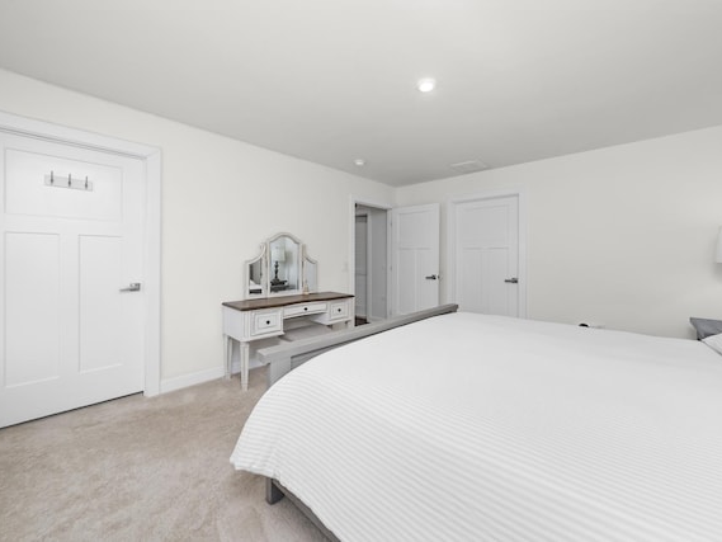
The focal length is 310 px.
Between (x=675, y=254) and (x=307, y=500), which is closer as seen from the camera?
(x=307, y=500)

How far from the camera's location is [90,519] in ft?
4.57

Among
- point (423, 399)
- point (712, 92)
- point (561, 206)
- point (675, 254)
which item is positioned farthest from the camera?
point (561, 206)

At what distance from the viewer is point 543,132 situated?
8.97 feet

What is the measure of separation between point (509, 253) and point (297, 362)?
322 cm

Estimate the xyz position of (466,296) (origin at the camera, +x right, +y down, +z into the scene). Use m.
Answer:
(1.45, 0.35, 4.21)

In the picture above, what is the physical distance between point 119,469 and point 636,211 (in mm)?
4432

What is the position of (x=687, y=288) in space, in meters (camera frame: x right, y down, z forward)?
(2.93, 0.16, 2.68)

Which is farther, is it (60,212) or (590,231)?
(590,231)

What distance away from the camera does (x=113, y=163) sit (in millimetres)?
2489

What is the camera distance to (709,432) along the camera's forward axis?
80cm

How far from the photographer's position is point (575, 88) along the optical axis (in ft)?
6.64

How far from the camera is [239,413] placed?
231 cm

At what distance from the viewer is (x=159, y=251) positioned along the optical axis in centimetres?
262

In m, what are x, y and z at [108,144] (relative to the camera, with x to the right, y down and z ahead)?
(-1.87, -0.94, 2.39)

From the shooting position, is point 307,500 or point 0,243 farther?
point 0,243

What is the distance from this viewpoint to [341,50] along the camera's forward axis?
173 centimetres

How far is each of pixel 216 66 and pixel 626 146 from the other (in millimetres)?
3606

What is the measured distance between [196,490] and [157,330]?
1.49 metres

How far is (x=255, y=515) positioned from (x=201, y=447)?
2.32 feet

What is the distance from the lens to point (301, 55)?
5.84 feet

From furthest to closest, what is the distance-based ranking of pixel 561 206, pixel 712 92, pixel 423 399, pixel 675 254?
pixel 561 206 → pixel 675 254 → pixel 712 92 → pixel 423 399

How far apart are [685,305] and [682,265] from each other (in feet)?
1.17
